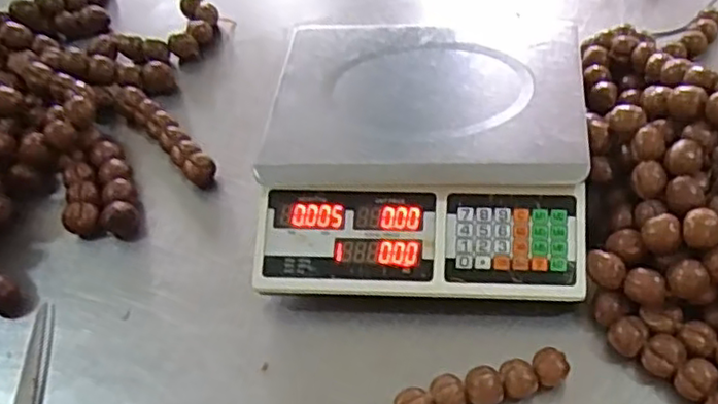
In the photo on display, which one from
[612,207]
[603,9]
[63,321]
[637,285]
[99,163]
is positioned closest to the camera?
[637,285]

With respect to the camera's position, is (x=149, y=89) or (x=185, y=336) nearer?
(x=185, y=336)

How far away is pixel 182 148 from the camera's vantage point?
825 millimetres

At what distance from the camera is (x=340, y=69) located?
0.76 m

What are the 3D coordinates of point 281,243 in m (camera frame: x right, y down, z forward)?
(-0.073, 0.041, 0.676)

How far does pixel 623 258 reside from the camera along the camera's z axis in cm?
60.3

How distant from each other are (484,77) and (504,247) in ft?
0.64

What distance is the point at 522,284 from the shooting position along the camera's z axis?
62.0cm

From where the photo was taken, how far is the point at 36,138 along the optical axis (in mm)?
838

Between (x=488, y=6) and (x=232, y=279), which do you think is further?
(x=488, y=6)

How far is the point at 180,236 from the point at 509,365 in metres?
0.40

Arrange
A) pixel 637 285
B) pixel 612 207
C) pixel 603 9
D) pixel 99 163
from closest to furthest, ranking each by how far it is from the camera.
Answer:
pixel 637 285
pixel 612 207
pixel 99 163
pixel 603 9

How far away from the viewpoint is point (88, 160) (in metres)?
0.84

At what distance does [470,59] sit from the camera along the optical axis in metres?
0.74

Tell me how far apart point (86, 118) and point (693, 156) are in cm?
67.8

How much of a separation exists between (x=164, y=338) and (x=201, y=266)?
90 mm

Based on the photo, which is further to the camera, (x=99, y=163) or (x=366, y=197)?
(x=99, y=163)

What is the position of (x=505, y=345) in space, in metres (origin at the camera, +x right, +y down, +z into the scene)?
(0.139, 0.137, 0.630)

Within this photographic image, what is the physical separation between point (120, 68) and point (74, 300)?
33.6 centimetres

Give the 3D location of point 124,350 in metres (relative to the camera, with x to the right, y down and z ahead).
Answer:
(-0.226, 0.146, 0.693)

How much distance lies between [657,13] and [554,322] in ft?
1.69

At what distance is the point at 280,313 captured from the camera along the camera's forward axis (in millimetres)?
689

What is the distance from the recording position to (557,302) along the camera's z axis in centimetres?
63.9
